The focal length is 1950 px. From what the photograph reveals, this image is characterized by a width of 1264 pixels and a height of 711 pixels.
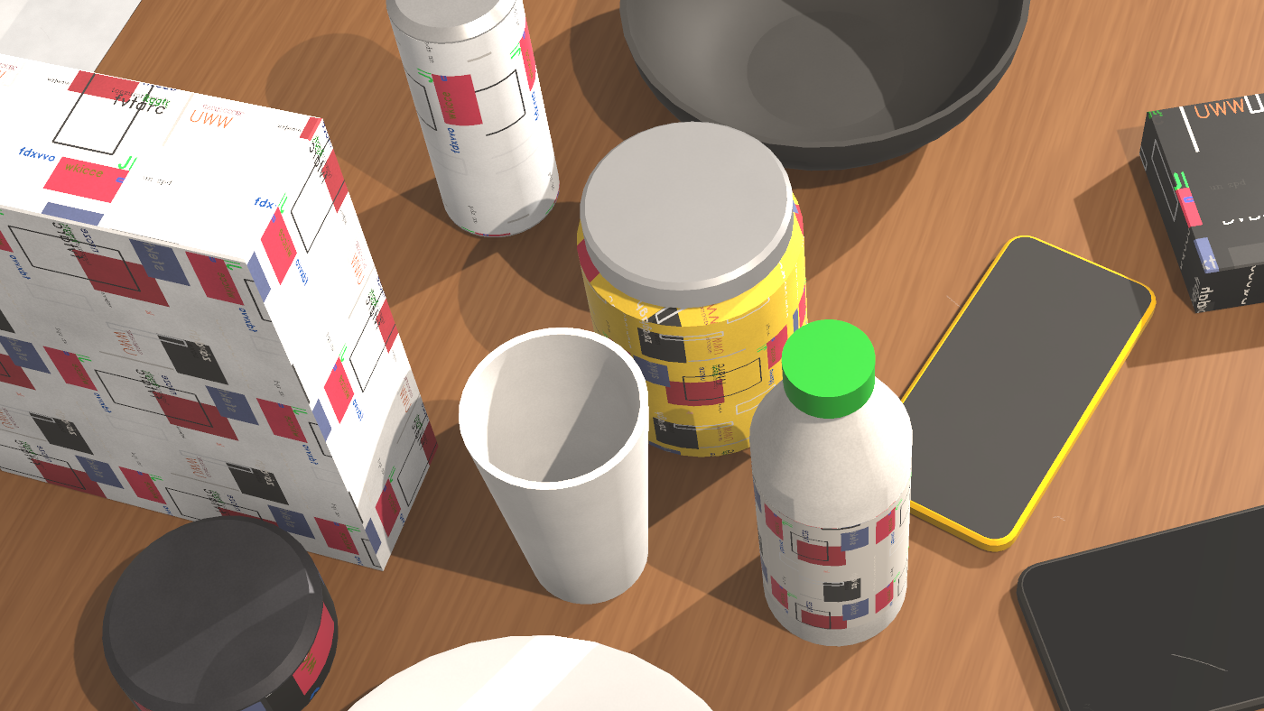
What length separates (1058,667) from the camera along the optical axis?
720 mm

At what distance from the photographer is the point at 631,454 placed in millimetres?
676

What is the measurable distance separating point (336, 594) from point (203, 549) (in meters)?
0.057

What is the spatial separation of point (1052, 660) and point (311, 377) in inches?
11.42

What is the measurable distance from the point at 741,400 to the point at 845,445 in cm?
12.2

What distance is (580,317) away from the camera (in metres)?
0.839

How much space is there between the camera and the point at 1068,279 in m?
0.815

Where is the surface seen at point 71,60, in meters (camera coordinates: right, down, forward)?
(-0.537, -0.282, 1.870)

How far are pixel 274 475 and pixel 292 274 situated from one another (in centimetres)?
12.1

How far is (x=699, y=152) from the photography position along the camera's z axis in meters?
0.729

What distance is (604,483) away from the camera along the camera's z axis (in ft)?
2.215

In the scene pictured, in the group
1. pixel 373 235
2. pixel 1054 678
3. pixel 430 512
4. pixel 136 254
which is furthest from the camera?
pixel 373 235

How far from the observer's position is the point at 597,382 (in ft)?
2.360

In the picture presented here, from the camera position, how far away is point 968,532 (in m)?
0.755

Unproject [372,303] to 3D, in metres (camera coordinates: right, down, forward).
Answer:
(-0.094, -0.019, 0.709)

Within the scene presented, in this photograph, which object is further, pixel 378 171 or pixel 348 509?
pixel 378 171

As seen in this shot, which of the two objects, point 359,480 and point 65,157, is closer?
point 65,157
